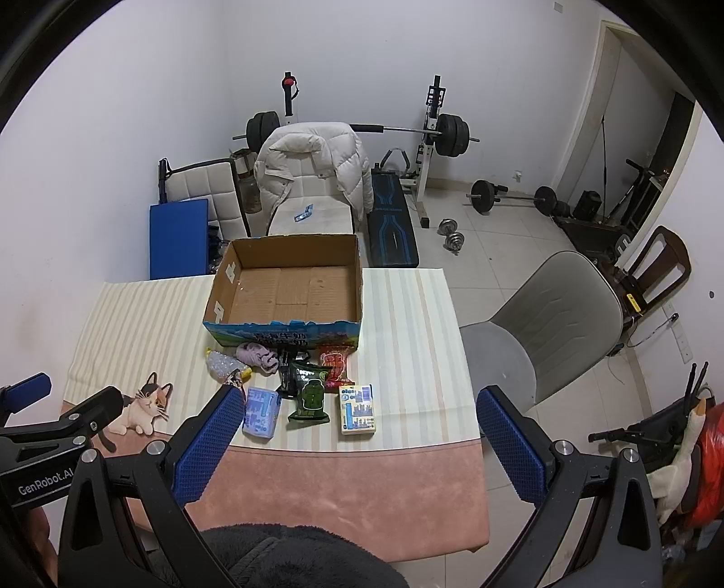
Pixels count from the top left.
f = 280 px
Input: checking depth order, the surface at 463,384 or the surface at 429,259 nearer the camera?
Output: The surface at 463,384
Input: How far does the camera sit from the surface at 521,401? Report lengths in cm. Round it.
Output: About 88 cm
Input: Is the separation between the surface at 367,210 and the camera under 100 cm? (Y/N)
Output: N
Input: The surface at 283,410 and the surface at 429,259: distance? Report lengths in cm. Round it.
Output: About 150 cm
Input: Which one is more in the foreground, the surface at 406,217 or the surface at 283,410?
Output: The surface at 283,410
